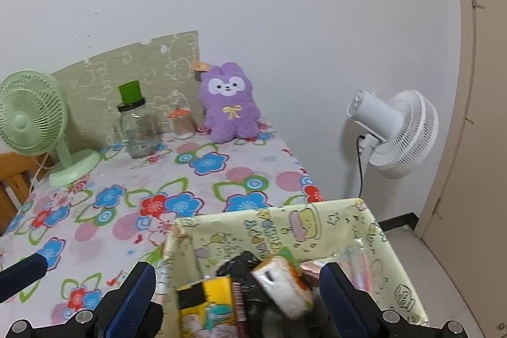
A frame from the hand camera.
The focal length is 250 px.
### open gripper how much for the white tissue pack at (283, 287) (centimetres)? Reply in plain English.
The white tissue pack at (283, 287) is roughly 2.8 cm across.

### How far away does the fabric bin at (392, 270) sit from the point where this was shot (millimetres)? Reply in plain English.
Seen from the camera, the fabric bin at (392, 270) lies at a depth of 166 mm.

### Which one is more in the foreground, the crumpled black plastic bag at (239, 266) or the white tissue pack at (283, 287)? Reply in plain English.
In this photo, of the crumpled black plastic bag at (239, 266) and the white tissue pack at (283, 287), the one closer to the camera is the white tissue pack.

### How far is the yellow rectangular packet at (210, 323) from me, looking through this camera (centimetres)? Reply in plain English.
Along the camera's viewing axis, the yellow rectangular packet at (210, 323) is 16.4 cm out.

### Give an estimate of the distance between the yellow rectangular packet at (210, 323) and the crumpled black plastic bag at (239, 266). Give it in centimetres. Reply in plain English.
distance from the yellow rectangular packet at (210, 323) to the crumpled black plastic bag at (239, 266) is roughly 6.1 cm

